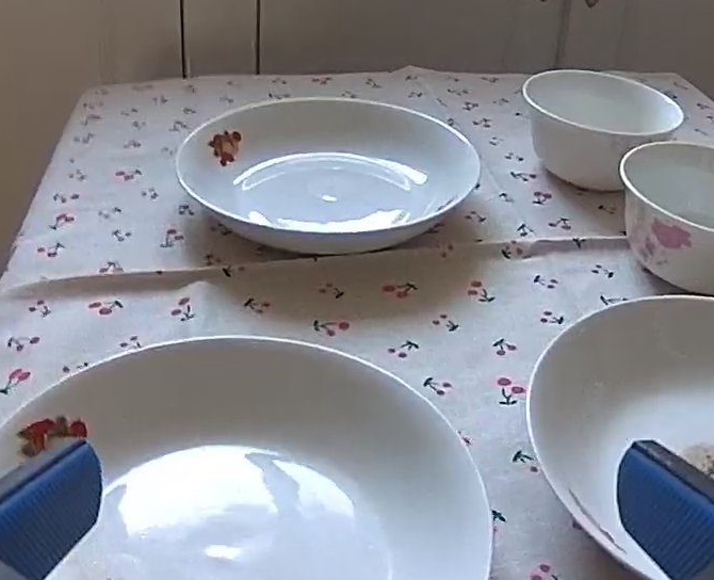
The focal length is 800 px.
The range from the camera to the spot at <237, 14> is 85.3 cm.
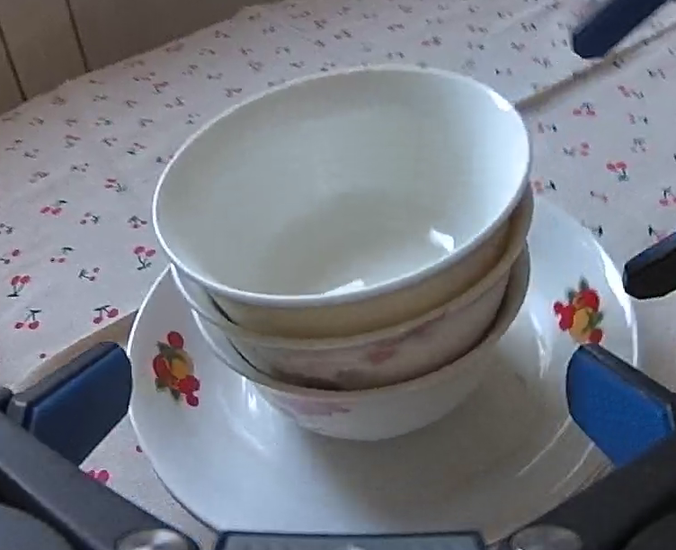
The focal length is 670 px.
The range from the camera to the spot at <464, 495> is 20.3 cm.
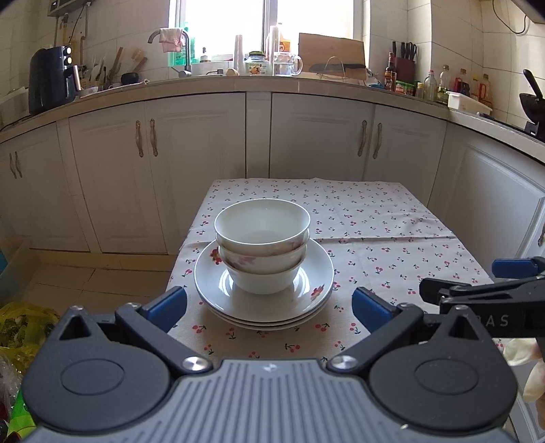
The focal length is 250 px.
The range from the camera to the spot at <275, 14> is 102.3 cm.
